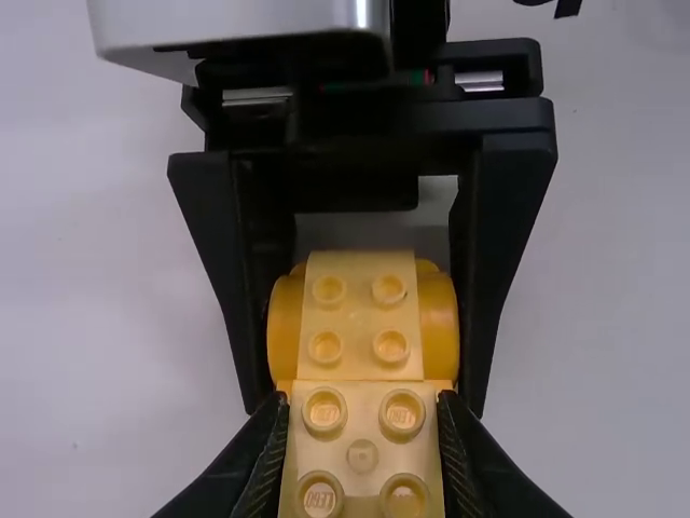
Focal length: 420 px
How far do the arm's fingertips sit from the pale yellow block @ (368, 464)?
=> 1.3 cm
